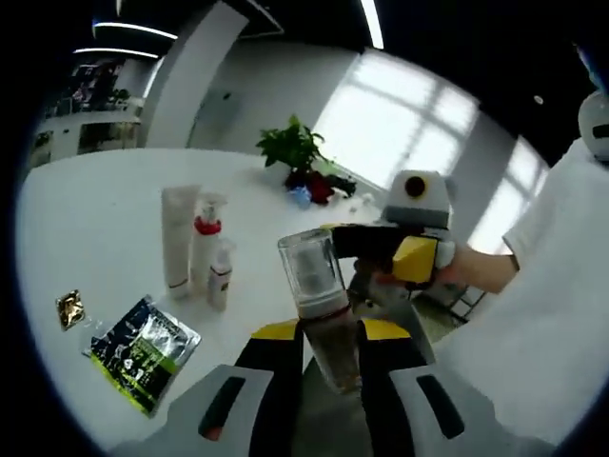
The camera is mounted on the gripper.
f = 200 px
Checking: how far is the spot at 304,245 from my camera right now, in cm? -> about 9.8 centimeters
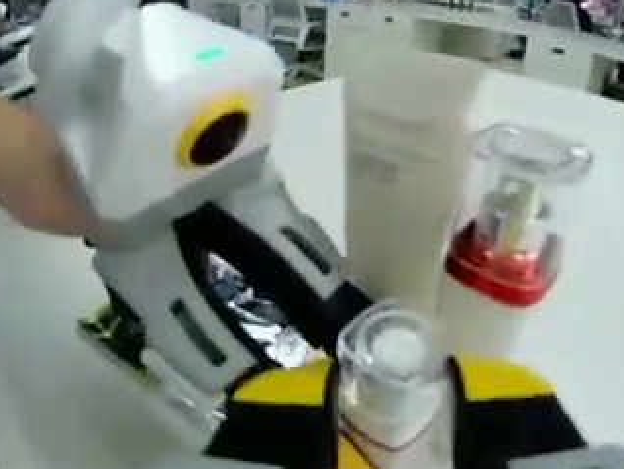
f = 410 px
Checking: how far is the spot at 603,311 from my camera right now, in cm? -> about 25.4 centimeters
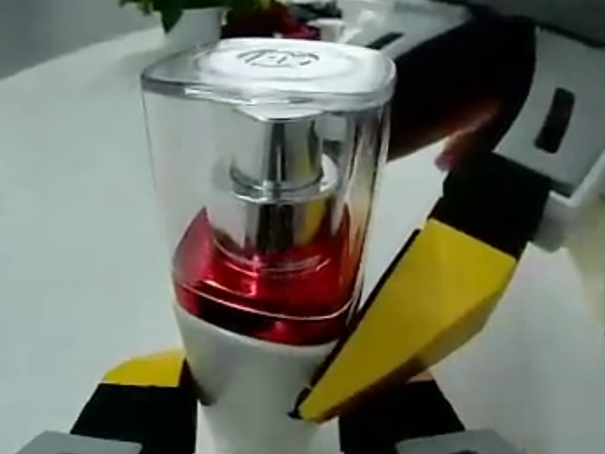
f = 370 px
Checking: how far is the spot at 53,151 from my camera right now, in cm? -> about 38.1 centimeters
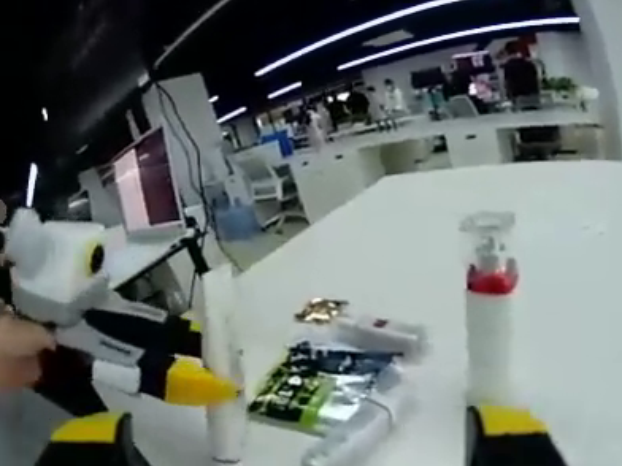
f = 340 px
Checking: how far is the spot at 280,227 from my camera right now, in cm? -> about 374.3 centimeters
